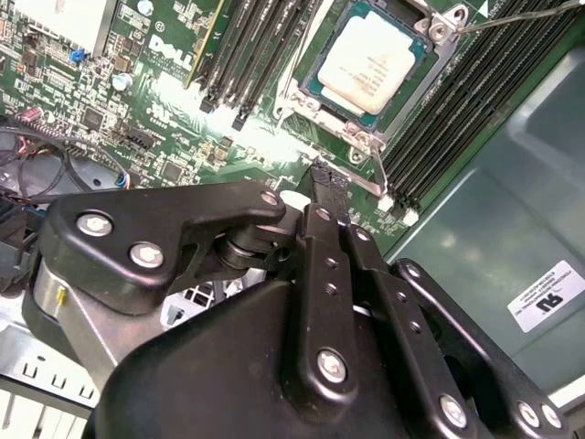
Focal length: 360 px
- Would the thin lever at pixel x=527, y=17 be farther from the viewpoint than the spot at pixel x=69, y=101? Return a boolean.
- False
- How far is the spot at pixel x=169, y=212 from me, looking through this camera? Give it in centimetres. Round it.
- 8 centimetres
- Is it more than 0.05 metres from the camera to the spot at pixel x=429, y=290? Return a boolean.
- True
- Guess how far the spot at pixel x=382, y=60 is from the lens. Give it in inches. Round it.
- 8 inches
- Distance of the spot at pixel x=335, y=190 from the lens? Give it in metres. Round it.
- 0.15 metres
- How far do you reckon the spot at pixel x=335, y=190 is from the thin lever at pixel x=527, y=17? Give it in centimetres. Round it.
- 10 centimetres
